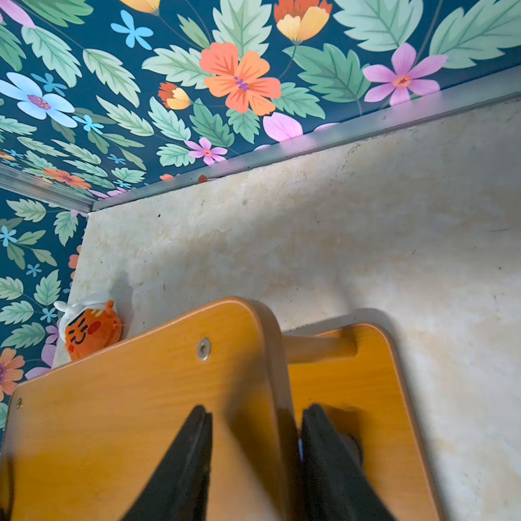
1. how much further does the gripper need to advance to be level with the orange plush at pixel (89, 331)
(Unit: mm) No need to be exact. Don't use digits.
two hundred sixty-six millimetres
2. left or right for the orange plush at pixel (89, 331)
left
